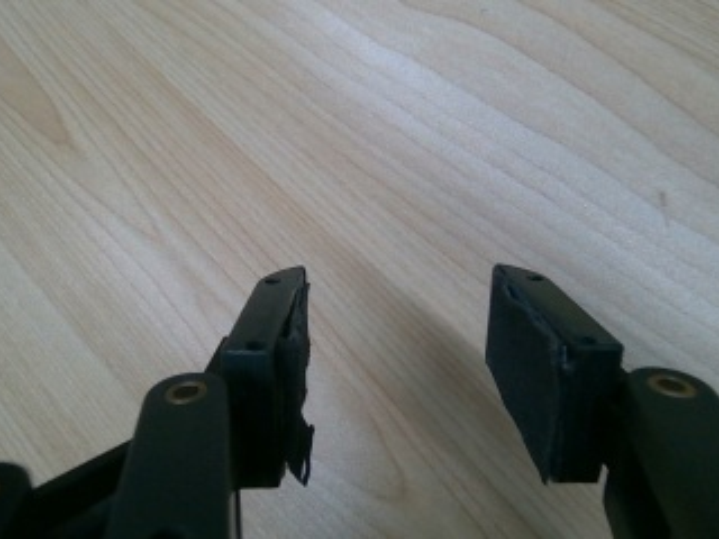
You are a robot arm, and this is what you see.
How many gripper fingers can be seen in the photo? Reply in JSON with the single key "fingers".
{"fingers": 2}
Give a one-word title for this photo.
Gripper
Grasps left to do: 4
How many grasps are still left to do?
There are 4 grasps left to do.
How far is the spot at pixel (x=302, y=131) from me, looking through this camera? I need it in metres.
0.151 metres.
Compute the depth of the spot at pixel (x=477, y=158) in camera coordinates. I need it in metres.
0.141 metres.
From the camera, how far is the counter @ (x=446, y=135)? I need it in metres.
0.143 metres.
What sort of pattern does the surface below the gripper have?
Pale, streaky wood grain
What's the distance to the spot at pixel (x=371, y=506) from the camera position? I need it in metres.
0.126 metres.
